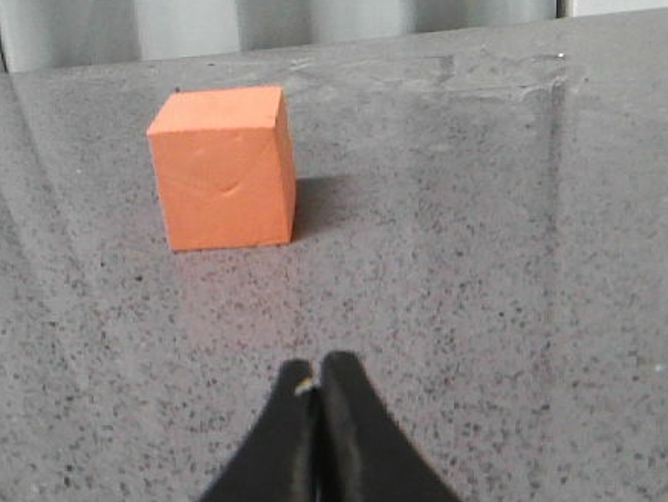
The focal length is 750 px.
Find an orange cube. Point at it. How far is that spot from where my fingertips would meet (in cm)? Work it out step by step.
Where the fingertips would meet: pixel (335, 414), depth ≈ 11.7 cm
Orange cube: pixel (220, 141), depth ≈ 34.5 cm
Forward = object depth - fingertip depth = 34.5 - 11.7 = 22.8 cm
Right of the fingertips ≈ -4.7 cm
Down from the fingertips ≈ -6.2 cm
Distance = √(forward² + right² + down²) = √(22.8² + (-4.7)² + (-6.2)²) = 24.1 cm
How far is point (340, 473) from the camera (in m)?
0.083
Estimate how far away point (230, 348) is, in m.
0.294
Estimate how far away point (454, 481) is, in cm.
22.5
